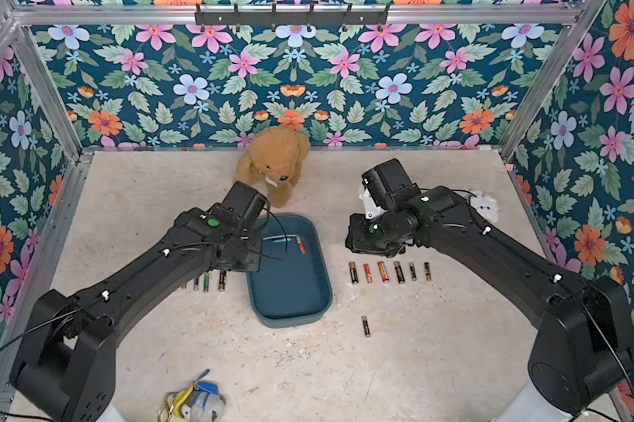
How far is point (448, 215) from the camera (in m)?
0.604
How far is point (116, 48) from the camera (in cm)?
103.0
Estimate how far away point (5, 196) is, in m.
0.977
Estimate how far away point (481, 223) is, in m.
0.581
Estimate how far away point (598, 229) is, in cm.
93.7
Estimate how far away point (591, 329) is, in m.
0.508
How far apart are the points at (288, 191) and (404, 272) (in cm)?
32.5
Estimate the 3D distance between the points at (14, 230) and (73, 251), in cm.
13.3
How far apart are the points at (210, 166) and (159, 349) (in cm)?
48.9
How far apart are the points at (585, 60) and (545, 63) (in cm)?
9.2
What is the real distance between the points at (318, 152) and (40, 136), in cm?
71.2
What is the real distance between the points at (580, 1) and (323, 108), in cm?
58.2
